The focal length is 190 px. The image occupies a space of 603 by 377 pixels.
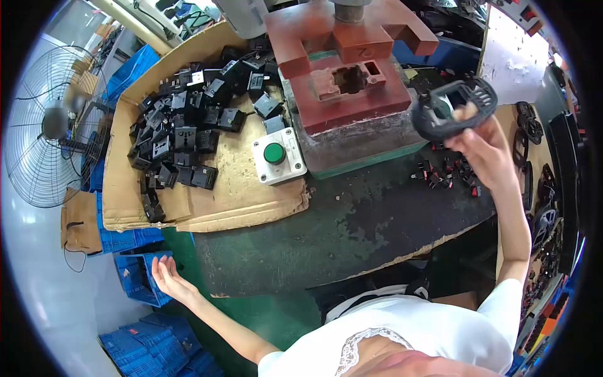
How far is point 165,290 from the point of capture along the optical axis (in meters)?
0.29

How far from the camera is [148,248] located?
123.9cm

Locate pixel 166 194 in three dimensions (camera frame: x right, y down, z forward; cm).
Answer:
(-28.7, 1.3, 35.5)

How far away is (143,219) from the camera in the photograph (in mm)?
346

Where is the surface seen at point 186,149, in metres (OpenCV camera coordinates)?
(-0.201, -0.071, 0.304)

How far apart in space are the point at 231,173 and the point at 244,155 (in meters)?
0.04

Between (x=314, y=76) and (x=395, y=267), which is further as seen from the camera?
(x=395, y=267)

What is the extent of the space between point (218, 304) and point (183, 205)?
5.241ft

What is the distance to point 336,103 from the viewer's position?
8.14 inches

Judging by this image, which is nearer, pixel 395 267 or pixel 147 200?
pixel 147 200

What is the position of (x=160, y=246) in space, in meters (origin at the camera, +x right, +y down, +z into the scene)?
(-1.111, 0.476, 1.237)

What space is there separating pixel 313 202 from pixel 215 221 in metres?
0.18

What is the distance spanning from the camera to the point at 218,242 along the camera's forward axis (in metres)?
0.33

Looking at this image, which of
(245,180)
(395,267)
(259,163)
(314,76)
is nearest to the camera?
(314,76)

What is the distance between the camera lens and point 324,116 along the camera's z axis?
0.684 feet

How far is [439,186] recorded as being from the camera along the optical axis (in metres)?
0.26

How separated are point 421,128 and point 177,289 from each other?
468 mm

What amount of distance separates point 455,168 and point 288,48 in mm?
316

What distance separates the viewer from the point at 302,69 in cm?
11.7

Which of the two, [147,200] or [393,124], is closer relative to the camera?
[393,124]

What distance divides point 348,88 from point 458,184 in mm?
257

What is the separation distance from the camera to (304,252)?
0.30 meters

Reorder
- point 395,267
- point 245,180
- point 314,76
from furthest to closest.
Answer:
point 395,267 > point 245,180 > point 314,76
